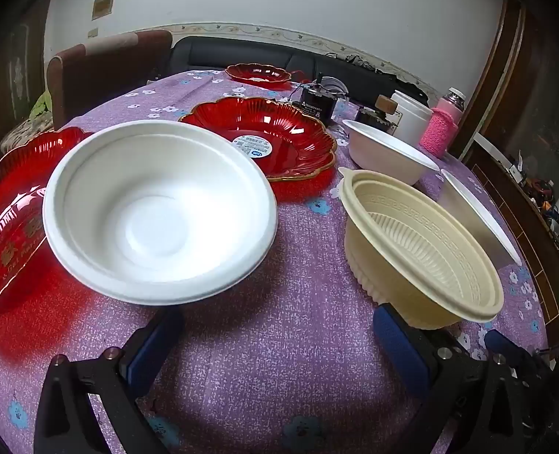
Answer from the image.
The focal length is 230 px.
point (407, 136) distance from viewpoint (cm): 33
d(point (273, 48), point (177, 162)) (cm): 143
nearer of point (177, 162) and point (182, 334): point (182, 334)
